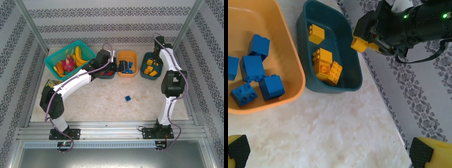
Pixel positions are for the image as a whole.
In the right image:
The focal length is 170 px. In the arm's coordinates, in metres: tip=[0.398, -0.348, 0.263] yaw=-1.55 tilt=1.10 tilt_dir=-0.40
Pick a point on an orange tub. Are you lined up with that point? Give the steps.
Orange tub: pixel (291, 49)
Where the gripper would land if it went straight down: (233, 162)
Error right in the picture: about 0.039 m
Error up in the picture: about 0.203 m
Picture right, in the arm's axes = (cos(yaw), sin(yaw)) = (cos(-1.55), sin(-1.55)) = (0.021, -1.000)
Picture up, in the arm's axes = (-sin(yaw), cos(yaw)) = (1.000, 0.021)
Move = error right * picture right + error up * picture up = 0.039 * (0.021, -1.000) + 0.203 * (1.000, 0.021) = (0.204, -0.035) m
Goal = tip + move = (0.398, -0.348) + (0.204, -0.035) = (0.602, -0.383) m
Distance to move = sqrt(0.204^2 + (-0.035)^2) = 0.207 m
Lined up (within 0.02 m)? 0.207 >= 0.02, so no
